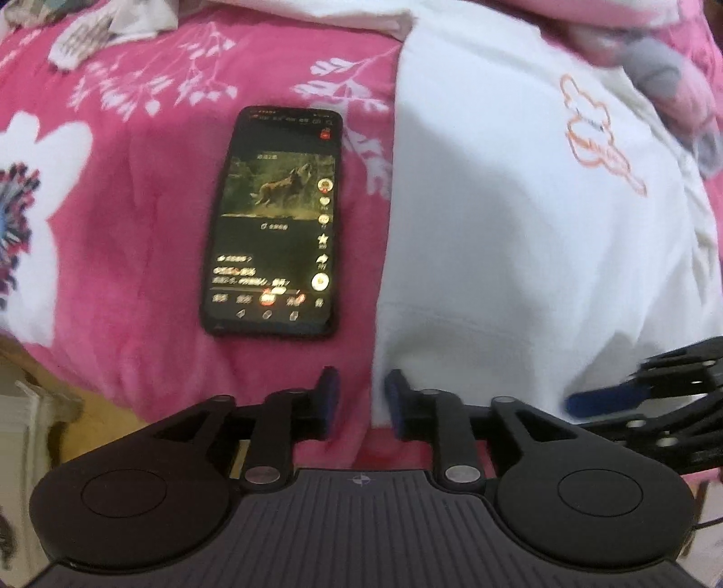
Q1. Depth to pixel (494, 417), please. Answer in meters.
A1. ~0.087 meters

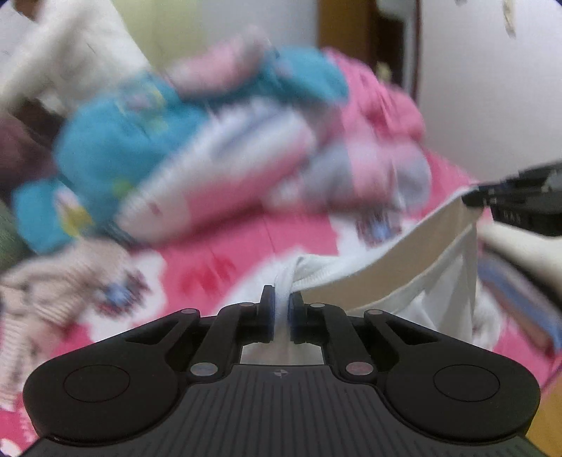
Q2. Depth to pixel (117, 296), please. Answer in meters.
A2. ~0.451 meters

